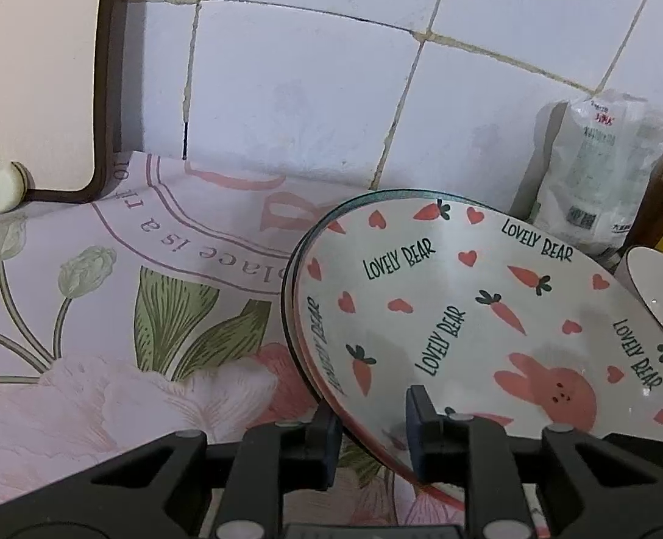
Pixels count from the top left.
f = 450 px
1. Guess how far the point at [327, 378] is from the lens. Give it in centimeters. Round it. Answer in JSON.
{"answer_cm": 14}
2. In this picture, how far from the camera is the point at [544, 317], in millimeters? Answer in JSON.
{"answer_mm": 228}
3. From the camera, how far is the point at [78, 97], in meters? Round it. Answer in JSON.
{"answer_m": 0.24}
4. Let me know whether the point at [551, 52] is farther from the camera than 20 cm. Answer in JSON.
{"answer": true}
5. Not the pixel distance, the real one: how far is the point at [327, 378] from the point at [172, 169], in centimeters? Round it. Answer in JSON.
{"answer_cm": 23}
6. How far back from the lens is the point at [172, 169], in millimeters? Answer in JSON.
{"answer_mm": 315}
